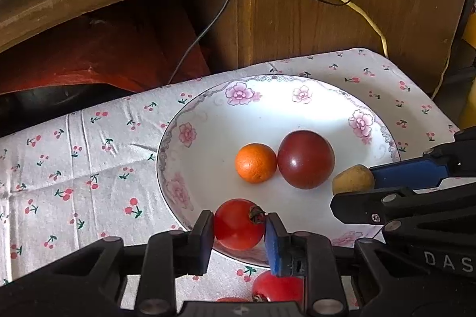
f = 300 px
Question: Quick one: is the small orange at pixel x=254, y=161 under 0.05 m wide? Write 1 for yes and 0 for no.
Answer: 1

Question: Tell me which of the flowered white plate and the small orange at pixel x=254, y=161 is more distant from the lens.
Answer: the flowered white plate

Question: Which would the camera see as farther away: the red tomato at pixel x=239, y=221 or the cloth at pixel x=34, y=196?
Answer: the cloth

